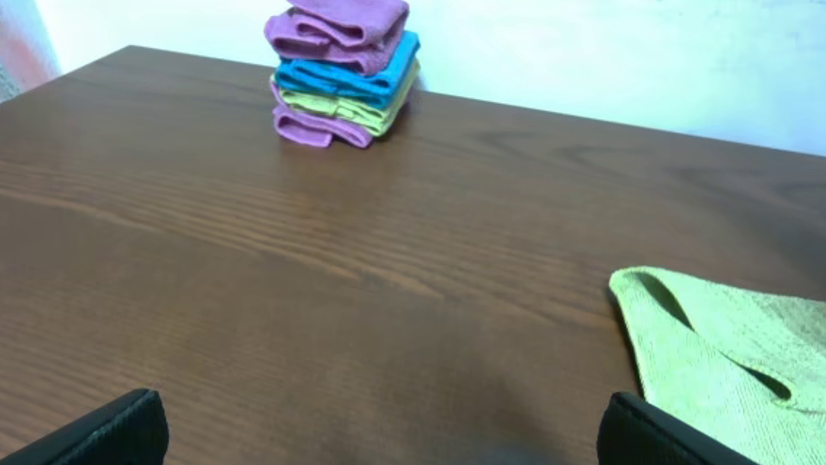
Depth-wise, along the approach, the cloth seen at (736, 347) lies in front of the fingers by 17.7 centimetres.
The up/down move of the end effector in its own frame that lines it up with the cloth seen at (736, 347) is 12.1 centimetres down.
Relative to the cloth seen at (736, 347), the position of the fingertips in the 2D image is lower.
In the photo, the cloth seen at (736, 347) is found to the right of the gripper.
